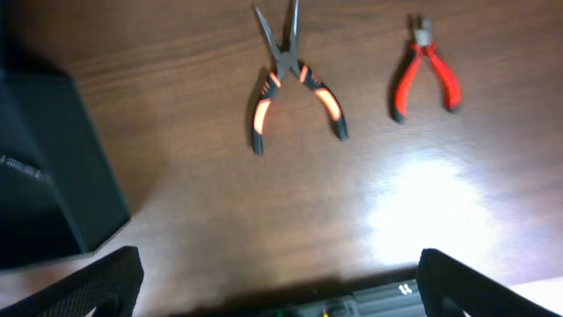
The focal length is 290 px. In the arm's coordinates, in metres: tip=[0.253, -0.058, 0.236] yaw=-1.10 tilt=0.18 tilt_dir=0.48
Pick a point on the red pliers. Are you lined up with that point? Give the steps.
Red pliers: pixel (423, 47)
Going straight down, the gripper lands at: (280, 136)
Gap right in the image: about 0.151 m
Gap up in the image: about 0.098 m
Image right, in the arm's axes = (cos(yaw), sin(yaw)) = (cos(-1.10), sin(-1.10)) = (0.454, -0.891)
Image up, in the arm's axes = (-sin(yaw), cos(yaw)) = (0.891, 0.454)
Move = gap right * image right + gap up * image up = 0.151 * (0.454, -0.891) + 0.098 * (0.891, 0.454) = (0.156, -0.090) m
New position = tip + move = (0.253, -0.058) + (0.156, -0.090) = (0.409, -0.148) m
Distance to move = sqrt(0.156^2 + (-0.090)^2) = 0.180 m
Lined up (within 0.02 m)? 0.180 >= 0.02, so no
